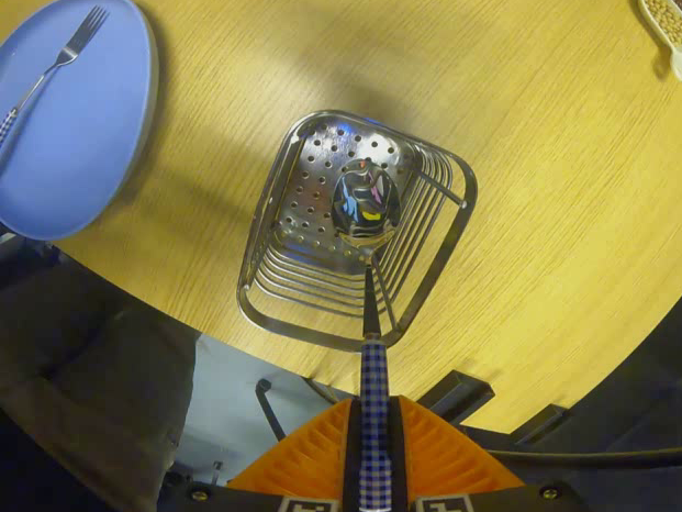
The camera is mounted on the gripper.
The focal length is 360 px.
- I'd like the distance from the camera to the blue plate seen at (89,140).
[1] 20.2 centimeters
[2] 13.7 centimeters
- [1]
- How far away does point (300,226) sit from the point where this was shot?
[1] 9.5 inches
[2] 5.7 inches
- [1]
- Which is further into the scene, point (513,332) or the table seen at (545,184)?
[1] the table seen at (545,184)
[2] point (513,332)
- [2]
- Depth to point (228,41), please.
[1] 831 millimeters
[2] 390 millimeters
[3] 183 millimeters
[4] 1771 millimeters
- [3]
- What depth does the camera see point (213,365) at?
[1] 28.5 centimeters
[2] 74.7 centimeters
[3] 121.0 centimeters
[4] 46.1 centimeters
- [3]
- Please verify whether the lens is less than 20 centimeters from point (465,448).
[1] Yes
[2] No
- [1]
